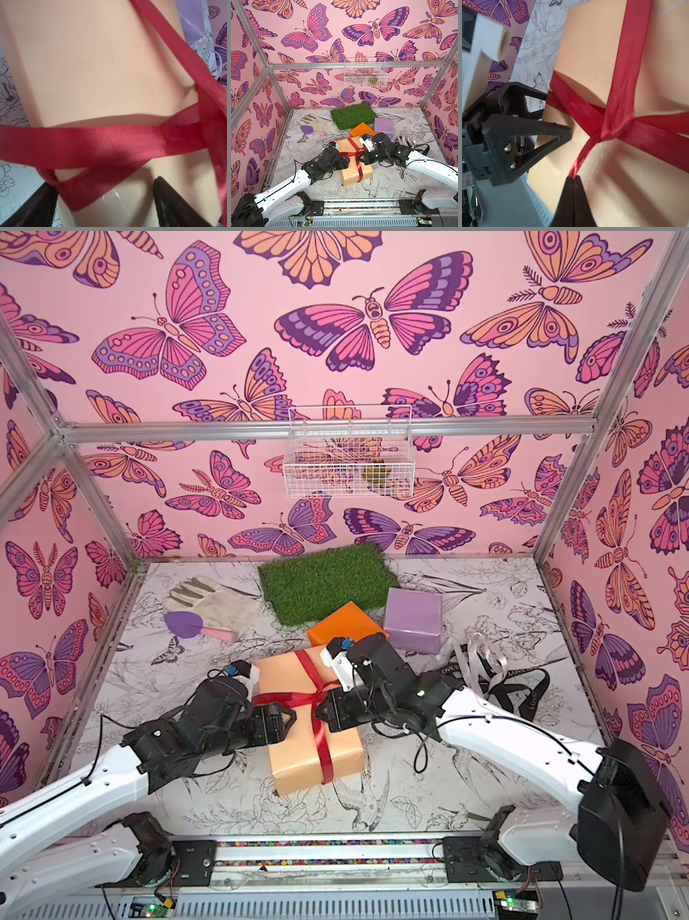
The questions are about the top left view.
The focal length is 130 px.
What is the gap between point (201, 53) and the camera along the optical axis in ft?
1.64

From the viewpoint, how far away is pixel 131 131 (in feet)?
0.26

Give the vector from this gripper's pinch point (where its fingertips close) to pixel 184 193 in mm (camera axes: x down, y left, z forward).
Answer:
(16, -66, 18)

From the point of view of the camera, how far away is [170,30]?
0.10 metres

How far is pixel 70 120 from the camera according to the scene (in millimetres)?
66

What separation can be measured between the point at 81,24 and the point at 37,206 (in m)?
0.10

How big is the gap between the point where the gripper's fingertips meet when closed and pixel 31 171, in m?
0.12

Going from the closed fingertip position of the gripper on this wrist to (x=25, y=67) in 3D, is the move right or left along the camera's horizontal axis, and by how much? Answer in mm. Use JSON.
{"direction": "left", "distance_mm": 37}

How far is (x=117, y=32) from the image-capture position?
83 millimetres

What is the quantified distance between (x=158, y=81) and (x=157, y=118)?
1.05 inches

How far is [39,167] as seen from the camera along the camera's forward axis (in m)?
0.07

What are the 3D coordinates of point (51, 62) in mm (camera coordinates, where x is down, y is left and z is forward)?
(-24, 31, 62)

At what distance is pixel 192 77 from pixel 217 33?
2.393 feet

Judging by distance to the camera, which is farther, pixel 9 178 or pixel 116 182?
pixel 9 178

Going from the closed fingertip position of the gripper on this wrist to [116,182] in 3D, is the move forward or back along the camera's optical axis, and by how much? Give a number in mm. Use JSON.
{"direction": "back", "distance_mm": 19}

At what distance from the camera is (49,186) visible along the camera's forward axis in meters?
0.08

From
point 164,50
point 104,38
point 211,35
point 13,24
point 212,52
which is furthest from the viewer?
point 211,35

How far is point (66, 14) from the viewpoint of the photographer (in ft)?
0.22

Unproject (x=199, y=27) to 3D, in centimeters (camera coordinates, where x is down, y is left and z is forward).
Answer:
(-19.4, -20.7, 31.4)

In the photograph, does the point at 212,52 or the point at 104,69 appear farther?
the point at 212,52

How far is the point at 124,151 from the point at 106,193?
0.03 metres

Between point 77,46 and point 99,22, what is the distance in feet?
0.07

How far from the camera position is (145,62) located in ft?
0.31

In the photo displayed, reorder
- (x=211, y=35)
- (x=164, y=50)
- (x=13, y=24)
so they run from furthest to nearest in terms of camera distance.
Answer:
(x=211, y=35), (x=164, y=50), (x=13, y=24)

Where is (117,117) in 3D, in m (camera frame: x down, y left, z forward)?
(0.002, -0.002, 0.080)

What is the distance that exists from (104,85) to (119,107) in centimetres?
1.6
